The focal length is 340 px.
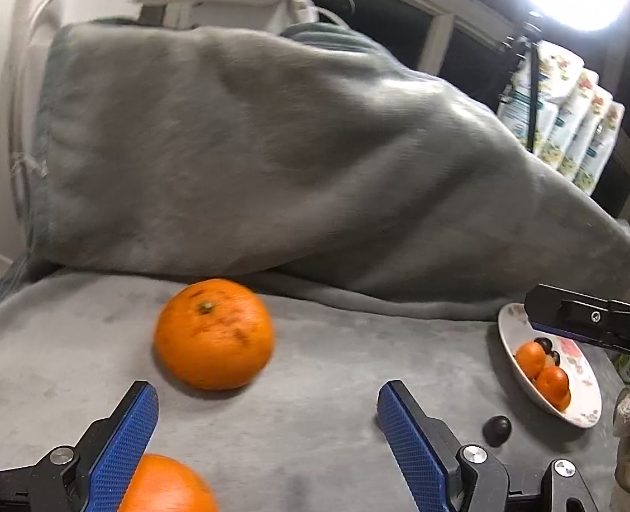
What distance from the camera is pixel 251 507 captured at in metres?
0.14

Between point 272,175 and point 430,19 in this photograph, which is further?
point 430,19

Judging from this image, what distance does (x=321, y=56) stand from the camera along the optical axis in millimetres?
190

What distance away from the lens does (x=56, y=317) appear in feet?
0.61

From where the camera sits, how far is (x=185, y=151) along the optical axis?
216 mm

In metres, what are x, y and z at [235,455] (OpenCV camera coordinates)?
(-0.041, 0.110, 0.163)

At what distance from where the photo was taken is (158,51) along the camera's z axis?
0.18 meters

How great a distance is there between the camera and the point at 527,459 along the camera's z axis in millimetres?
216

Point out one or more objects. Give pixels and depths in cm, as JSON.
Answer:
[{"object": "green stem scar", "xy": [205, 307], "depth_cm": 18.4}, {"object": "soft grey fleece blanket", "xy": [320, 481], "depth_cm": 16.6}]

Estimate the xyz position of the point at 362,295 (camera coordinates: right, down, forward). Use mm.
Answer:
(45, 37, 322)

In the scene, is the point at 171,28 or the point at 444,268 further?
the point at 444,268

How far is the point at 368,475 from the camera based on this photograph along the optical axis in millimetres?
177

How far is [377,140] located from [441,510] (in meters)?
0.22

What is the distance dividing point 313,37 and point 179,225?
0.17 m

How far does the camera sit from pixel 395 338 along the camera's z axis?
292 millimetres

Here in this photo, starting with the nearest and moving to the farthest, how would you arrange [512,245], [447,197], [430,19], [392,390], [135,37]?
[392,390], [135,37], [447,197], [512,245], [430,19]

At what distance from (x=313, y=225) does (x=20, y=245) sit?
254 mm

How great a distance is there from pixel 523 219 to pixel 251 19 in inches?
11.53
